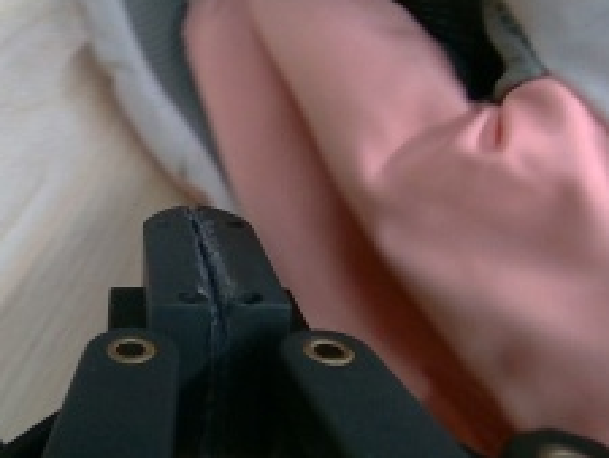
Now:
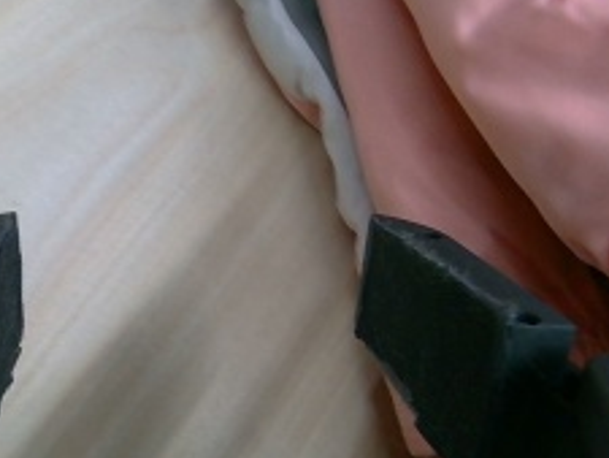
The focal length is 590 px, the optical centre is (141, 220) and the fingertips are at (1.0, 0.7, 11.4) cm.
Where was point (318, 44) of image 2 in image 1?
[199, 123]
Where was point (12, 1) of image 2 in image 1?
out of view
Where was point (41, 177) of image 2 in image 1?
out of view
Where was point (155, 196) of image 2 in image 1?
[26, 329]
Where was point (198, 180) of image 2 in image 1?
[78, 297]
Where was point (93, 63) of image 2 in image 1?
out of view
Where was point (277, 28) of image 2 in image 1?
[150, 106]
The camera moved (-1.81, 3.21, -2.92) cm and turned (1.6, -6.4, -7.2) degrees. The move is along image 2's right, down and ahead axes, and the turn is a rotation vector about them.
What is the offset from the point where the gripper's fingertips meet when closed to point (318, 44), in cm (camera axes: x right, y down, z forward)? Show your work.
Same point in image 1: (199, 123)
Lens distortion: small
Without the rotation = (199, 123) rotated by (-1.6, 6.4, 7.2) degrees = (277, 150)
Parallax in y = 150 − 44 = 106 px
Pixels from centre = 150 − 220 = -70 px
Depth = (focal length × move down − pixels from centre × move ahead) ÷ parallax = (590 × 3.21 − (-70) × (-2.92)) ÷ 106 = (1893.9 − 204.4) ÷ 106 = 1689.5 ÷ 106 = 15.9 cm
Right of the camera = (x − centre x) × depth ÷ focal length = (318 − 141) × 15.9 ÷ 590 = 4.8 cm
Down from the camera = (y − centre y) × depth ÷ focal length = (44 − 220) × 15.9 ÷ 590 = -4.7 cm
Offset = (right, down, depth) − fingertips = (4.8, -4.7, 15.9) − (1.0, 0.7, 11.4) = (3.8, -5.4, 4.5) cm
Between the fingers? no
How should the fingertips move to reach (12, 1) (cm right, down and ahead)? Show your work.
Same point in image 1: out of view, so can't triangulate
Depth by eye ≈ 18.2 cm
Right of the camera = (x − centre x) × depth ÷ focal length = (12 − 141) × 18.2 ÷ 590 = -4.0 cm
Down from the camera = (y − centre y) × depth ÷ focal length = (1 − 220) × 18.2 ÷ 590 = -6.8 cm
Offset = (right, down, depth) − fingertips = (-4.0, -6.8, 18.2) − (1.0, 0.7, 11.4) = (-5.0, -7.5, 6.8) cm
Between the fingers? no
